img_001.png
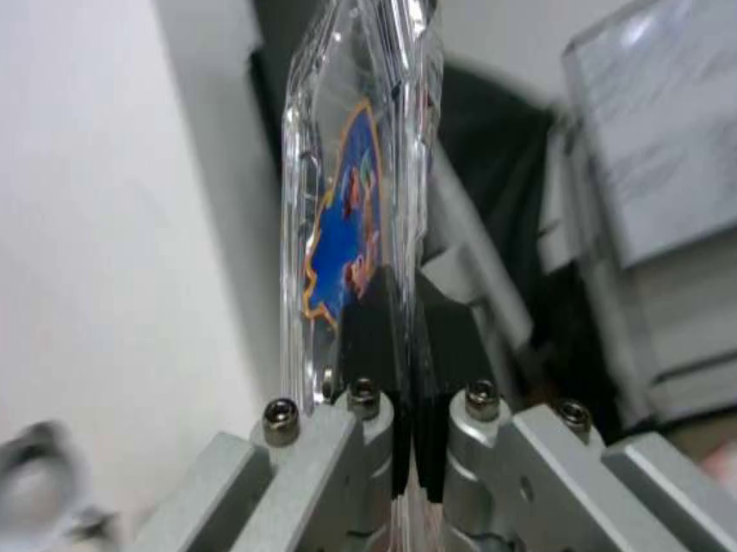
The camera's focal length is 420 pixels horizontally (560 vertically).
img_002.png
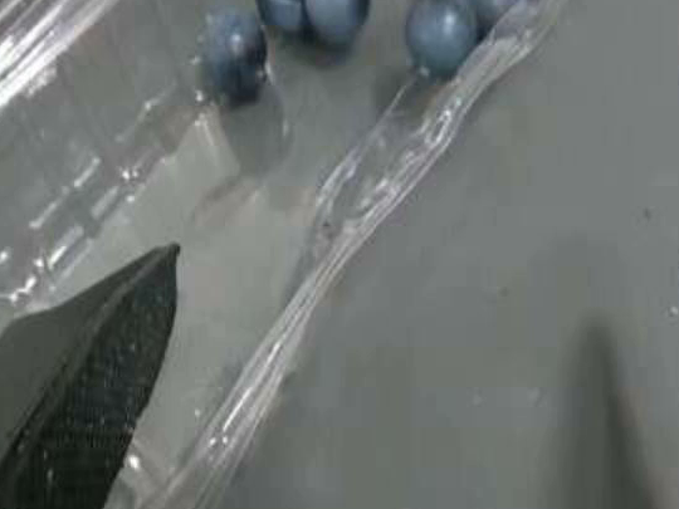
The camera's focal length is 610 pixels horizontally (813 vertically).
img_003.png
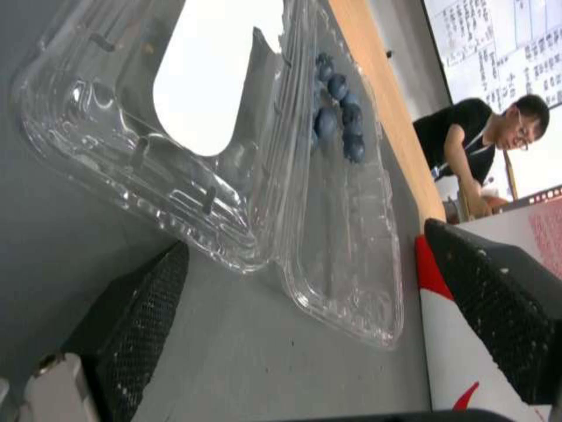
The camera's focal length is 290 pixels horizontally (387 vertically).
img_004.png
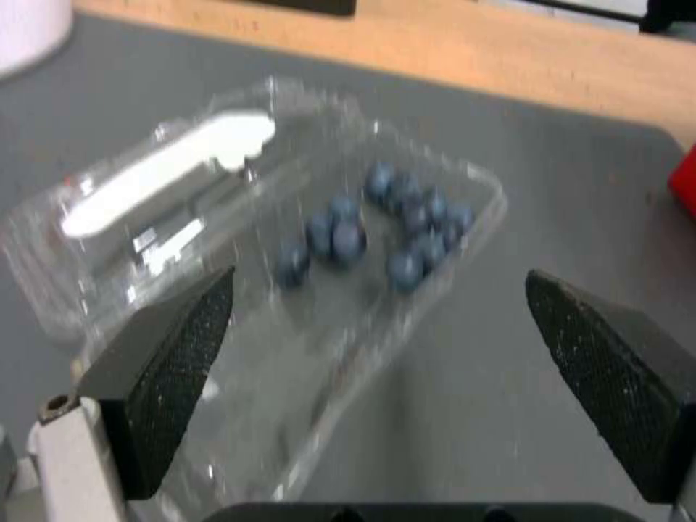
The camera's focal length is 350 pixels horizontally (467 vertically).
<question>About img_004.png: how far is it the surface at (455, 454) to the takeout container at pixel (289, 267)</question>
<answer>0.3 feet</answer>
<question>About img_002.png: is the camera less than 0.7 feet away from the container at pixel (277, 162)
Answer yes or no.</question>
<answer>yes</answer>
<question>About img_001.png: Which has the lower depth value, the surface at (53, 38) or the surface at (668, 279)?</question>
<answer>The surface at (53, 38), by the look of it.</answer>
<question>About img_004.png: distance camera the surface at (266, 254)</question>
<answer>0.7 feet from the camera.</answer>
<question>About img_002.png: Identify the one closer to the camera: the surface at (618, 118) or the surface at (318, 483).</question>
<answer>Should be the surface at (318, 483).</answer>
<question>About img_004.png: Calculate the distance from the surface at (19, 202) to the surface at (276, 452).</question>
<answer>approx 0.6 feet</answer>
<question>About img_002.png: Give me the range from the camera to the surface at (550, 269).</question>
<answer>0.5 feet.</answer>
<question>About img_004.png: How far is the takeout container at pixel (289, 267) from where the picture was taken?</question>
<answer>The depth is 0.6 feet.</answer>
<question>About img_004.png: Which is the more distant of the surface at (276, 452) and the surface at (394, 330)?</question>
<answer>the surface at (394, 330)</answer>
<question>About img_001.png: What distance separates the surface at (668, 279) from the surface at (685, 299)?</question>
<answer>About 0.4 feet apart.</answer>
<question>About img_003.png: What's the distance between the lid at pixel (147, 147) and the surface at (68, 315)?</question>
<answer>Estimated: 0.2 feet.</answer>
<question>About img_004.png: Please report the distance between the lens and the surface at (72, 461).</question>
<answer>I'd say 0.2 feet.</answer>
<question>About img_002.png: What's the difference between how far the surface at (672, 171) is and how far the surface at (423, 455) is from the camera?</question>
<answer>That's about 0.1 feet.</answer>
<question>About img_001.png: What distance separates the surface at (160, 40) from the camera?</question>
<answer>Somewhere near 2.2 feet.</answer>
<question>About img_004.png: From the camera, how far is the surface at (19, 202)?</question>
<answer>Roughly 0.7 feet.</answer>
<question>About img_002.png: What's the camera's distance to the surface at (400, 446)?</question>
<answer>I'd say 0.4 feet.</answer>
